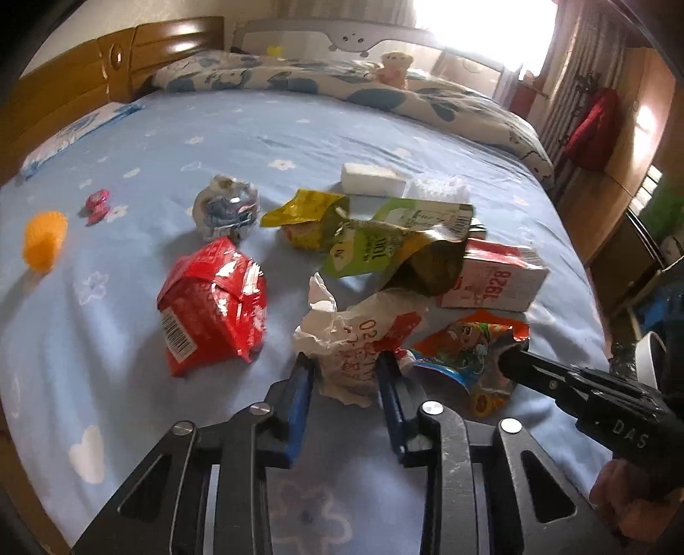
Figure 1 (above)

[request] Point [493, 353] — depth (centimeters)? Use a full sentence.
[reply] Measured from the camera, point [493, 353] is 13.2 cm away.
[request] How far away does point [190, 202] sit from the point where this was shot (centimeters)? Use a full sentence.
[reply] In camera coordinates, point [190, 202] has a depth of 27.8 cm.
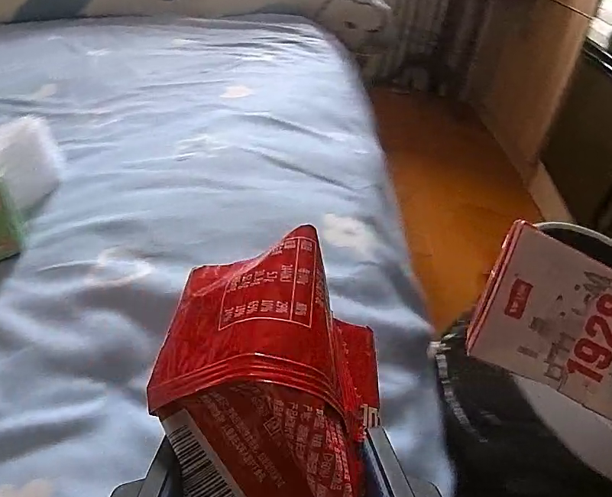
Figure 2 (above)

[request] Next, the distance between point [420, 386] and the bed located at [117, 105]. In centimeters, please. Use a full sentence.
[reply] The vector from point [420, 386] to the bed located at [117, 105] has a length of 45.8 cm.
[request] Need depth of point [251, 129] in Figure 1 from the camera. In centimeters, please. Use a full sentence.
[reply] Point [251, 129] in Figure 1 lies at roughly 46.5 cm from the camera.
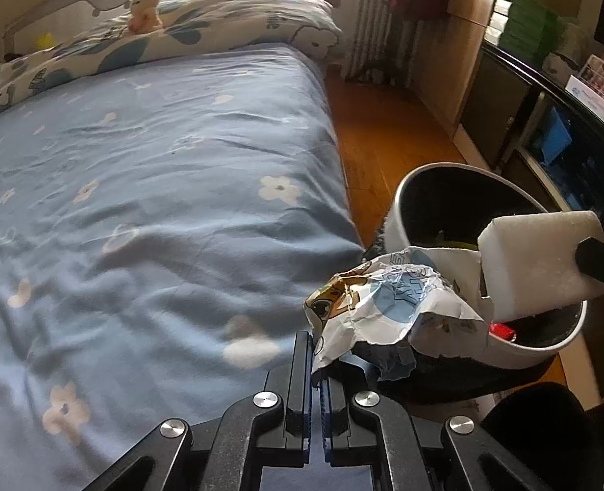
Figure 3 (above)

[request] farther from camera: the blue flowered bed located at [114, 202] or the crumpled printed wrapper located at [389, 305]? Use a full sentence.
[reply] Out of the blue flowered bed located at [114, 202] and the crumpled printed wrapper located at [389, 305], the one further from the camera is the blue flowered bed.
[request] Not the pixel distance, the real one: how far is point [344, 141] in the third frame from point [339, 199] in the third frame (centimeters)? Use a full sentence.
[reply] The distance from point [344, 141] in the third frame to point [339, 199] in the third frame is 114.0 cm.
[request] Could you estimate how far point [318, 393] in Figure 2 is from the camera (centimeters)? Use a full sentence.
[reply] The scene depth at point [318, 393] in Figure 2 is 9.2 cm.
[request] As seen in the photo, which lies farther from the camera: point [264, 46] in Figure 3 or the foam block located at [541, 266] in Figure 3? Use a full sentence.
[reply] Of point [264, 46] in Figure 3 and the foam block located at [541, 266] in Figure 3, the more remote from the camera is point [264, 46] in Figure 3.
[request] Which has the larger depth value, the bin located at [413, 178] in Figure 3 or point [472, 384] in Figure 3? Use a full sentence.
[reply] From the camera's viewpoint, the farther of the bin located at [413, 178] in Figure 3 and point [472, 384] in Figure 3 is the bin located at [413, 178] in Figure 3.
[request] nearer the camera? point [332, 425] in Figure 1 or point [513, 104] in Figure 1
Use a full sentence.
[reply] Of point [332, 425] in Figure 1 and point [513, 104] in Figure 1, the one in front from the camera's view is point [332, 425] in Figure 1.
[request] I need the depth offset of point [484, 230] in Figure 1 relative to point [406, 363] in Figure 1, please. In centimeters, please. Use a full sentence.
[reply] The depth gap between point [406, 363] in Figure 1 and the farther point [484, 230] in Figure 1 is 7.1 cm.
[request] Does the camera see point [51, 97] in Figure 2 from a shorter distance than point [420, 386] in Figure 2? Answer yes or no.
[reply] no
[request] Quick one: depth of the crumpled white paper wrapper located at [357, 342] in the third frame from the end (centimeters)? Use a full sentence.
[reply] The range from the camera to the crumpled white paper wrapper located at [357, 342] in the third frame from the end is 11.7 cm.
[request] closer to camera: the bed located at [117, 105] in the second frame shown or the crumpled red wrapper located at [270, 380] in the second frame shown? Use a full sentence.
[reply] For the bed located at [117, 105] in the second frame shown versus the crumpled red wrapper located at [270, 380] in the second frame shown, closer to the camera is the crumpled red wrapper.
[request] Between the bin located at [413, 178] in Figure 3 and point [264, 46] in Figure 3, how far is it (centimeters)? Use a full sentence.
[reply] The Euclidean distance from point [264, 46] in Figure 3 to the bin located at [413, 178] in Figure 3 measures 68.5 cm.
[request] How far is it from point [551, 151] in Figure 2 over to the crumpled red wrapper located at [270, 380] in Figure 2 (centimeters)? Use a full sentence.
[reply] The Euclidean distance from point [551, 151] in Figure 2 to the crumpled red wrapper located at [270, 380] in Figure 2 measures 172.6 cm.
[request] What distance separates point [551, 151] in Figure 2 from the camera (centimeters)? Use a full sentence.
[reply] The depth of point [551, 151] in Figure 2 is 151.8 cm.
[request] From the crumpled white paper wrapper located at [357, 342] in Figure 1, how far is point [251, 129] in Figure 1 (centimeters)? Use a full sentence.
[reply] The distance separating the crumpled white paper wrapper located at [357, 342] in Figure 1 and point [251, 129] in Figure 1 is roughly 55.1 cm.
